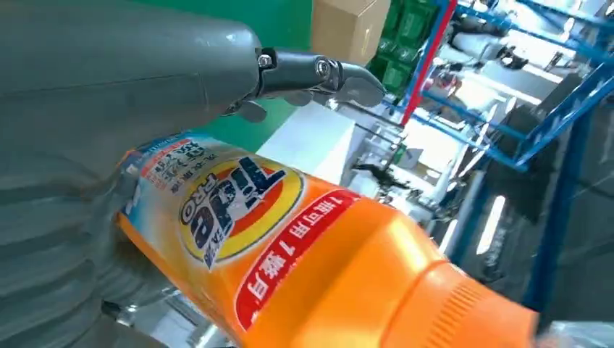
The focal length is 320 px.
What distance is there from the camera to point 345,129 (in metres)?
1.653
